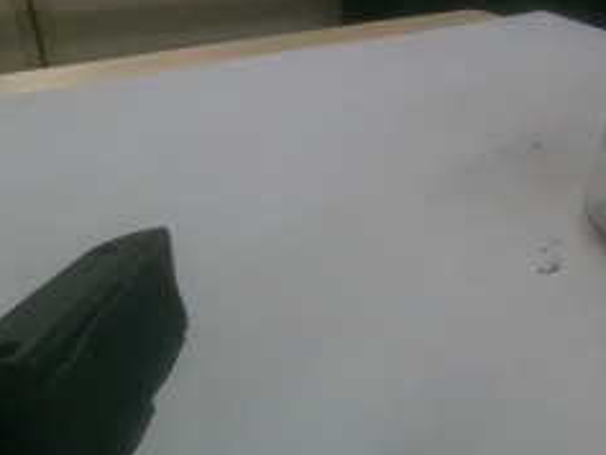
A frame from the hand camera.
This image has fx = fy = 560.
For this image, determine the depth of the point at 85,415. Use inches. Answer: I'd estimate 3 in.
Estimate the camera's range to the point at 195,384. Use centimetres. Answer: 19 cm from the camera.
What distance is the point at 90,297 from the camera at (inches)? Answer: Close to 3 in.
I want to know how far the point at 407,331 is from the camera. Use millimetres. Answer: Estimated at 213 mm.
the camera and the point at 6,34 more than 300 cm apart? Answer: No
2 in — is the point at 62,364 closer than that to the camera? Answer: No
